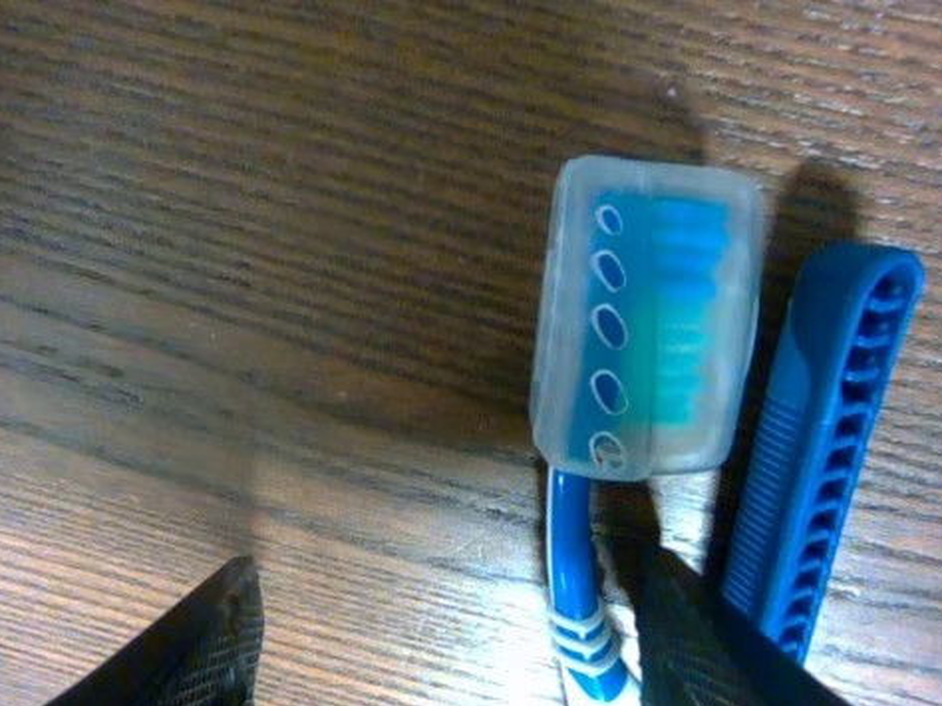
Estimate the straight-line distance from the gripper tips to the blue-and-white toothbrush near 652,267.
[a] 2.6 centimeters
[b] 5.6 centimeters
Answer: [b]
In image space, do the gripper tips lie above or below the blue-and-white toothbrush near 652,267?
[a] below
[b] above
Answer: [a]
